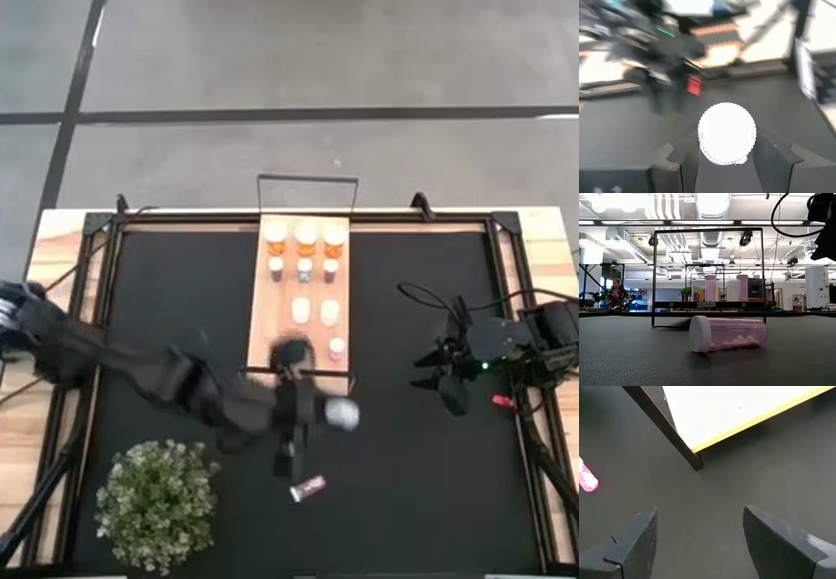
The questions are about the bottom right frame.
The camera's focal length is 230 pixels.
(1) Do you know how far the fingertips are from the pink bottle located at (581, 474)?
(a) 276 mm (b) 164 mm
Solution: a
